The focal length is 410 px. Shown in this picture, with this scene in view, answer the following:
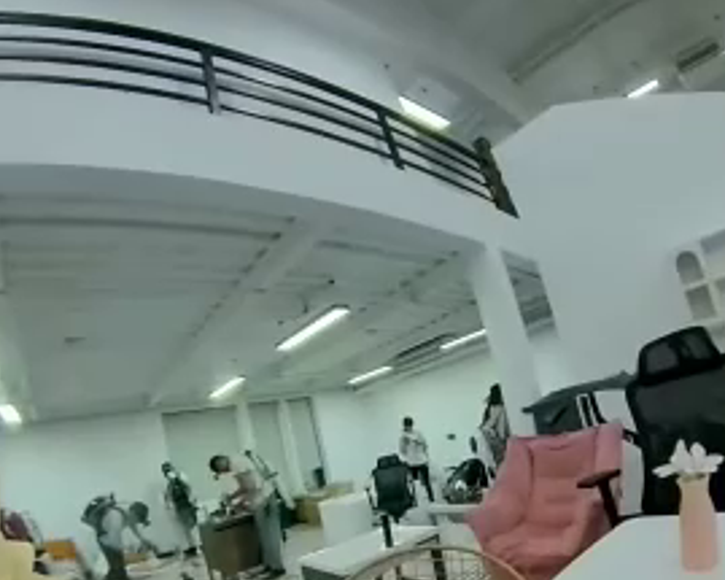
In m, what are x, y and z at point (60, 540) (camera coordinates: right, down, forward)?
(-4.068, 3.179, 3.784)

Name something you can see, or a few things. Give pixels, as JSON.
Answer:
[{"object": "pink vase", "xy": [691, 508]}]

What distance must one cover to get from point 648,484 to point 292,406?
4932mm

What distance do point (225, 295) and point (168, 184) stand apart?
6.193 feet

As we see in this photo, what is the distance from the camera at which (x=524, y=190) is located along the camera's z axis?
4326 millimetres

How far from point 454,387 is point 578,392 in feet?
12.53

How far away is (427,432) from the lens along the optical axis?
578.9cm

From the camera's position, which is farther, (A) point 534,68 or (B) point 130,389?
(A) point 534,68

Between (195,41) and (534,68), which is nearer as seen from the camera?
(195,41)

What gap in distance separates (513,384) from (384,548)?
184.4 centimetres

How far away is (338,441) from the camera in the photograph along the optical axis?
548.1 centimetres

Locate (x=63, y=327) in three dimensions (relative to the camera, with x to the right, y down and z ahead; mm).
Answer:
(-2663, 199, 3074)

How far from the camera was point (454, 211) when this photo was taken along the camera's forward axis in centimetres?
334.9

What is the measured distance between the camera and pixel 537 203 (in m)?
4.19

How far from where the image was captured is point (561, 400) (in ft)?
8.01

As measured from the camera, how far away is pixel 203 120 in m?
2.05

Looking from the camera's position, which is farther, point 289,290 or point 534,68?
point 534,68

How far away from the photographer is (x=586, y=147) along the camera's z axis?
3866mm
